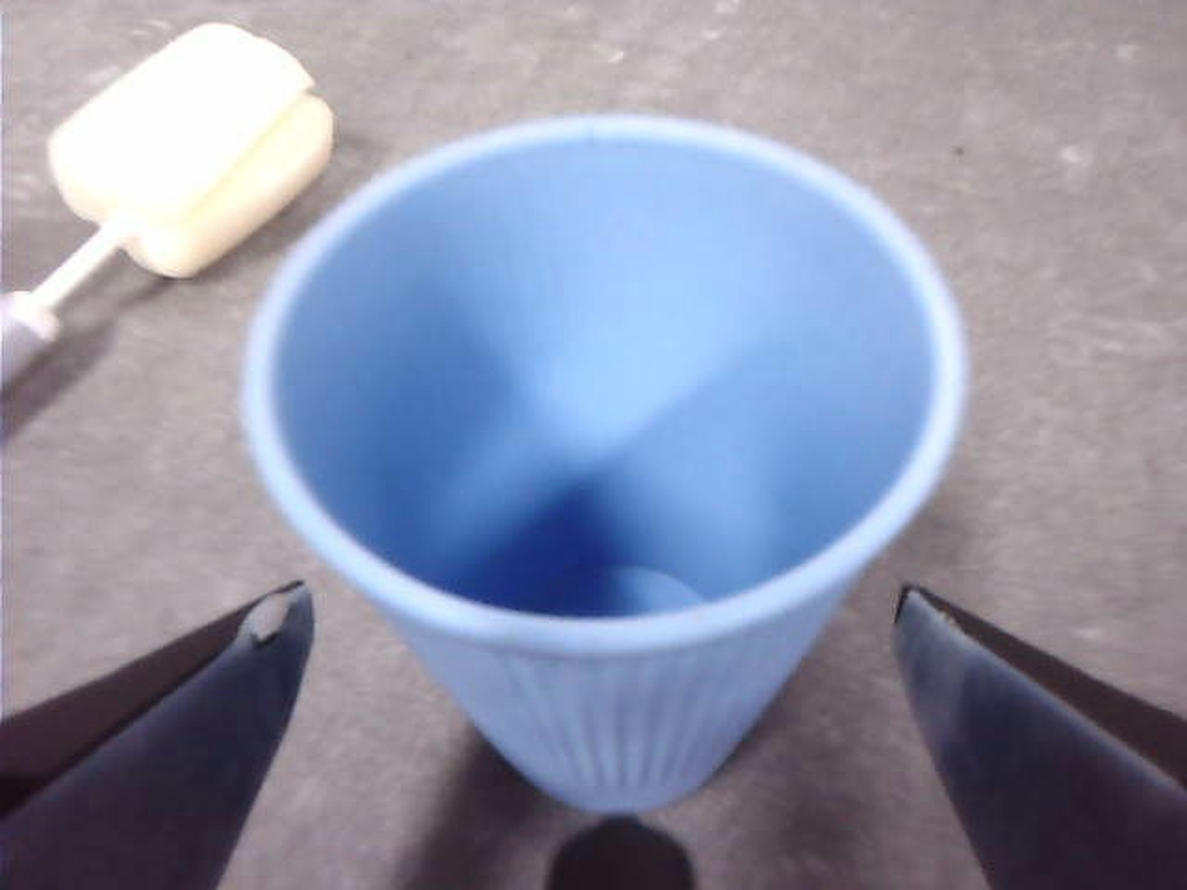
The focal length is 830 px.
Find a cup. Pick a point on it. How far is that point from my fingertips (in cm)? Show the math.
Where the fingertips would meet: at (607, 603), depth ~ 13.4 cm
Cup: at (603, 390), depth ~ 14.6 cm
Ahead = object depth - fingertip depth = 14.6 - 13.4 = 1.2 cm
Right of the fingertips ~ -0.1 cm
Down from the fingertips ~ -3.5 cm
Straight-line distance = sqrt(ahead**2 + right**2 + down**2) = sqrt(1.2**2 + (-0.1)**2 + (-3.5)**2) = 3.7 cm
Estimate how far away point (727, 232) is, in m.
0.12
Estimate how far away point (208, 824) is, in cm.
10.2
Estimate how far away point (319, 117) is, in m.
0.27
